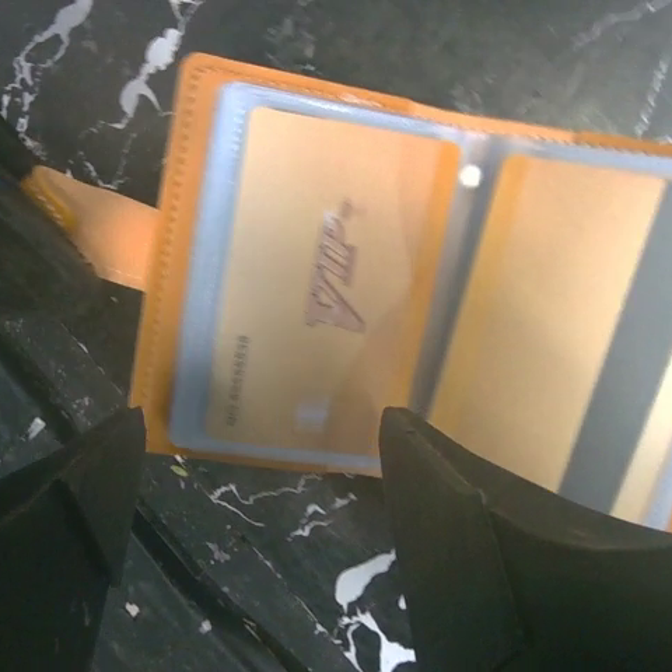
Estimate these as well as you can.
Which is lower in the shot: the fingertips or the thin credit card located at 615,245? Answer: The fingertips.
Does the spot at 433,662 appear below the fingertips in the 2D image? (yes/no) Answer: Yes.
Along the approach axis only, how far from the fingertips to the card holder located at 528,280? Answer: 2.6 centimeters.
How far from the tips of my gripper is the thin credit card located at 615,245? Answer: 9.4 centimeters.
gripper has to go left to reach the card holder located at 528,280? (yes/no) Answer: No.
